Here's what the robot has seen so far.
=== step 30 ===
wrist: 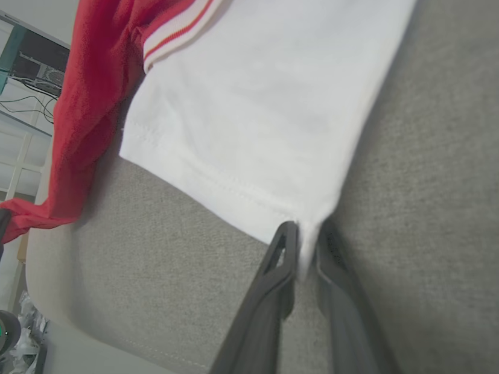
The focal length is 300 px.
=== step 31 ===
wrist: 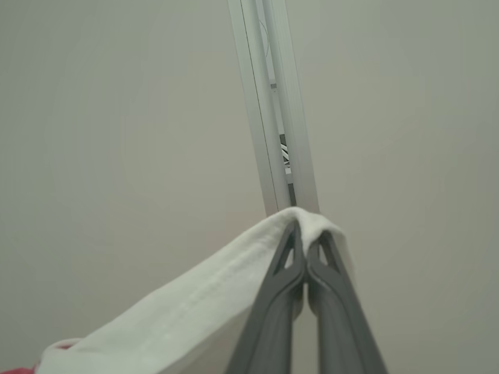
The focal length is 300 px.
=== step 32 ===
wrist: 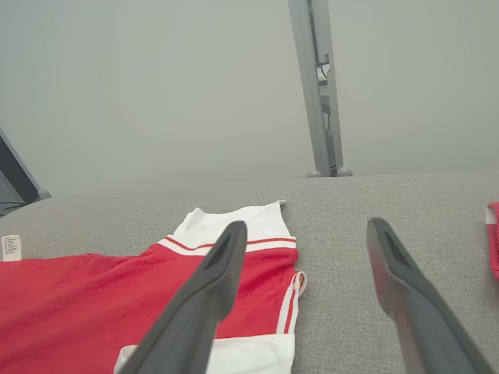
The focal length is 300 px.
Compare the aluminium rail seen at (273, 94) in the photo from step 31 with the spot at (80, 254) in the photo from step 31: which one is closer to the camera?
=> aluminium rail seen at (273, 94) in the photo from step 31
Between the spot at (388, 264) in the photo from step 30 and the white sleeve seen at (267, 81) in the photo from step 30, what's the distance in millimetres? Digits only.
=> 70
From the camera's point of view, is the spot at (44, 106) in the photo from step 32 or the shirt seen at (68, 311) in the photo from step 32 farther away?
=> spot at (44, 106) in the photo from step 32
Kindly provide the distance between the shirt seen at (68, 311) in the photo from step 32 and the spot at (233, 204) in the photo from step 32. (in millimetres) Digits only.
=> 209
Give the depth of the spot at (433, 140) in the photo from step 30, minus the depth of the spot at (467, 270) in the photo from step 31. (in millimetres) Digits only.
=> -251
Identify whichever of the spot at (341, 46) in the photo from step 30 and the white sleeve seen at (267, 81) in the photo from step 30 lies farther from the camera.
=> white sleeve seen at (267, 81) in the photo from step 30
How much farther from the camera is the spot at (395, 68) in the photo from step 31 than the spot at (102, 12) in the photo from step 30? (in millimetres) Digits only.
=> 157
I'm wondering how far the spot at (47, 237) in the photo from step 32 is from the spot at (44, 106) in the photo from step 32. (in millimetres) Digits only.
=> 527
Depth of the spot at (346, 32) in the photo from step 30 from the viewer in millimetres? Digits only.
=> 79
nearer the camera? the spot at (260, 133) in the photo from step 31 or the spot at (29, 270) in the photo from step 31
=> spot at (260, 133) in the photo from step 31
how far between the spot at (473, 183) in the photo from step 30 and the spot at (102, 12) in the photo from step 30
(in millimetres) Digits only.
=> 191
